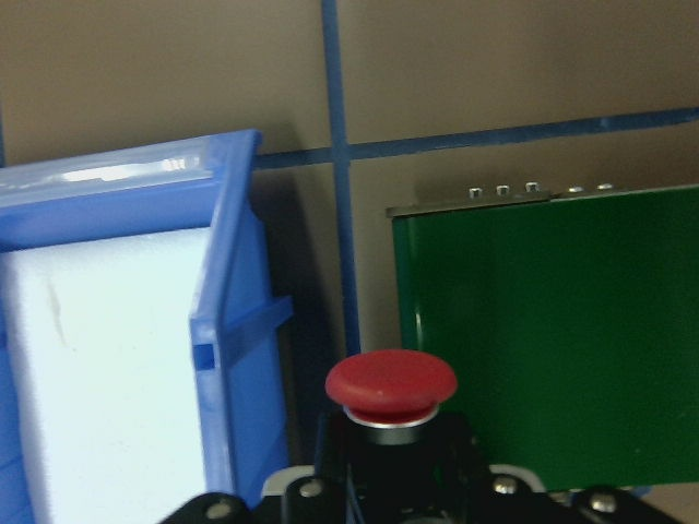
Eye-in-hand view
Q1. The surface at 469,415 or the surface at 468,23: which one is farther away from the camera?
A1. The surface at 468,23

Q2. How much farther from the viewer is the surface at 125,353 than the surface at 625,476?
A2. 6.0 centimetres

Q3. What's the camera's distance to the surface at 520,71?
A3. 32.6 centimetres

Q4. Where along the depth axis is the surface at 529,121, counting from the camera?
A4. 32.9 centimetres

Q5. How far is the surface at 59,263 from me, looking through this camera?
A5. 33.7 centimetres

